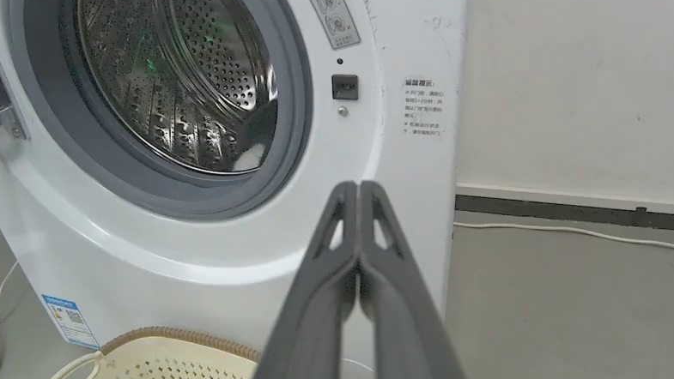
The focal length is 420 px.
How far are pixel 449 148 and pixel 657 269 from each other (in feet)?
2.349

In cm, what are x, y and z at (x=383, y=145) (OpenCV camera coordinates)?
(3.9, -3.8, 35.4)

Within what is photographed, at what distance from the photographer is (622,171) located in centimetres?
83.6

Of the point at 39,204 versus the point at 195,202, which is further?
the point at 39,204

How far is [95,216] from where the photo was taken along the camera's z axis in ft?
1.793

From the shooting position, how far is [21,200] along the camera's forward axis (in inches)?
21.39

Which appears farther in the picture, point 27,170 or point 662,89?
point 662,89

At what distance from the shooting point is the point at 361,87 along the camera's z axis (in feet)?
1.158

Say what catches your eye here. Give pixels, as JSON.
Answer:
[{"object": "white cable", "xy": [627, 241]}]

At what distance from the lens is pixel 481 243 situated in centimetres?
90.3

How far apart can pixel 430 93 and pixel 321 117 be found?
0.345 ft

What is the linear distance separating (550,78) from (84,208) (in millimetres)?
812

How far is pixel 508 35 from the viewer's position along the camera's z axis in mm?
774

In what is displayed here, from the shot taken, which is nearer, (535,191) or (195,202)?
(195,202)

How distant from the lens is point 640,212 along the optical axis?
2.809ft

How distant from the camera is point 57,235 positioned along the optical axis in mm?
562

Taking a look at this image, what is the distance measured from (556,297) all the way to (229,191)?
2.049 feet

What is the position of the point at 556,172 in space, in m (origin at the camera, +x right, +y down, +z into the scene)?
(0.468, -0.036, 0.882)
